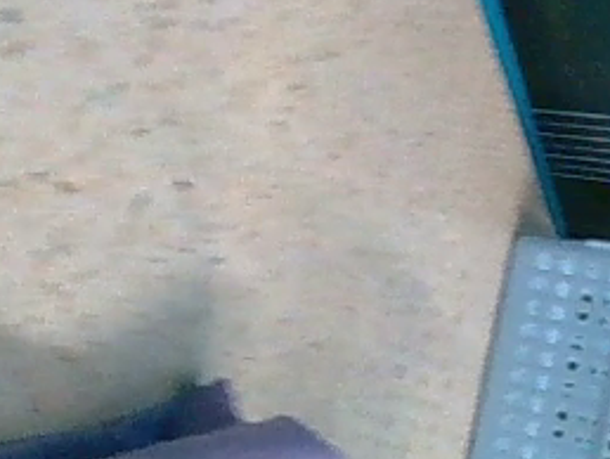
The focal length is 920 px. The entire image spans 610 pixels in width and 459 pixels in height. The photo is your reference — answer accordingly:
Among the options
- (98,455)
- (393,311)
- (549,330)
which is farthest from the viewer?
(549,330)

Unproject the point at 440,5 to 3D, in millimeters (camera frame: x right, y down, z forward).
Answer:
(57, -92, 385)

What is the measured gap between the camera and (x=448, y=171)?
1.426 ft

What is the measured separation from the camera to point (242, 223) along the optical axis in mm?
265

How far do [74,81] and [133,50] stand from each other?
0.021 metres

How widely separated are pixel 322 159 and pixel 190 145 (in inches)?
3.13

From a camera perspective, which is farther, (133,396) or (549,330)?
(549,330)

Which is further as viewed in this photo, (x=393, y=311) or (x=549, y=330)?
(x=549, y=330)

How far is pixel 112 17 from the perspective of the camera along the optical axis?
0.200 metres

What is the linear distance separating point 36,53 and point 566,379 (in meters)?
0.444

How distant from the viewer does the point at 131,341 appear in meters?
0.224

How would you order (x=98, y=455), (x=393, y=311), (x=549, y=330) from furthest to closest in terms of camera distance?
(x=549, y=330) → (x=393, y=311) → (x=98, y=455)

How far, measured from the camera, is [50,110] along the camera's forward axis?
187mm

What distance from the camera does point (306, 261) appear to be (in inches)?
12.09

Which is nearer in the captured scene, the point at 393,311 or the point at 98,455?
the point at 98,455

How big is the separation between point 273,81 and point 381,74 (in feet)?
0.276

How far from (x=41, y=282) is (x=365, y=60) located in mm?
168

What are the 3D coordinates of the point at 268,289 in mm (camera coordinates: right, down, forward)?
(-11, 19, 285)

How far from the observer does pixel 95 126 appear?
0.658 ft

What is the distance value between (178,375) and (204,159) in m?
0.057

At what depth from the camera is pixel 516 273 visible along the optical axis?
1.896 ft

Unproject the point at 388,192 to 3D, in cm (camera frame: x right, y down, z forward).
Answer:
(3.4, -1.4, 36.7)

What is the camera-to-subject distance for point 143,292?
8.85 inches
